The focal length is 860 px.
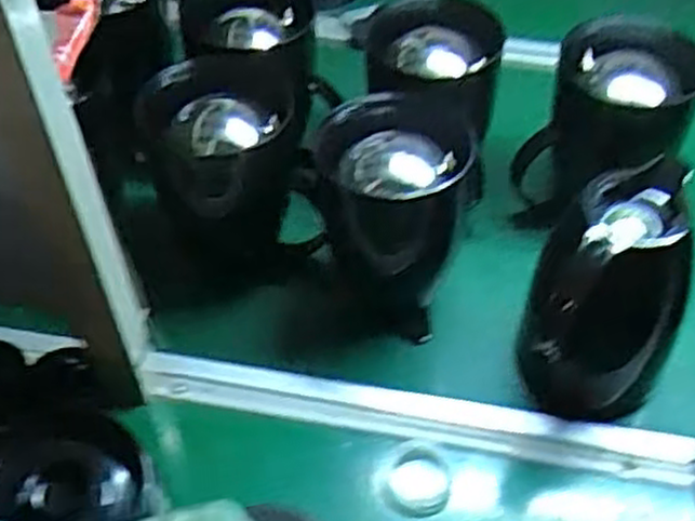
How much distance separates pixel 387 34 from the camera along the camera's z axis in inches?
32.53

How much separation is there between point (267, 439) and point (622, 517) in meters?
0.285

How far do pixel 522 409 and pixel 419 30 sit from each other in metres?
0.351

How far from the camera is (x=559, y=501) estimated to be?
0.669 m

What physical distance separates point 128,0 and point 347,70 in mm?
301

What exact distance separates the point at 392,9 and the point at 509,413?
394mm

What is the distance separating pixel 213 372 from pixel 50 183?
8.88 inches

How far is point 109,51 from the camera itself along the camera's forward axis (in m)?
0.837

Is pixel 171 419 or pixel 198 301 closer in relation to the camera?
pixel 171 419

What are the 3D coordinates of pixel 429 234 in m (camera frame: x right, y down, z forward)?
(0.072, -0.023, 0.756)

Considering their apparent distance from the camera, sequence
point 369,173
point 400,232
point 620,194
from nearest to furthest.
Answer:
point 620,194
point 369,173
point 400,232

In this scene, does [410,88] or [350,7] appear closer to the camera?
[410,88]

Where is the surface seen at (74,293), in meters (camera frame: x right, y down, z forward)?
(-0.229, 0.028, 0.726)

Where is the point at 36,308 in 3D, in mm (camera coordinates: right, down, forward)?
(-274, 42, 762)

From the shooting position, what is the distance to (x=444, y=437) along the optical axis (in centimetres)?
70.0

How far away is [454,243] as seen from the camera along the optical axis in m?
0.743

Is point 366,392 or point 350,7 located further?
point 350,7

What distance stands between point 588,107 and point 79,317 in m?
0.480

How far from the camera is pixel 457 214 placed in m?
0.729

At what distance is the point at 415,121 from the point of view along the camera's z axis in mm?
752

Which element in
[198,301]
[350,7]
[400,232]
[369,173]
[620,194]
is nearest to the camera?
[620,194]

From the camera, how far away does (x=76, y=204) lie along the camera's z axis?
0.592 metres

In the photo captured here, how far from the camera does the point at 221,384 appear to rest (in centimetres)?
74.7
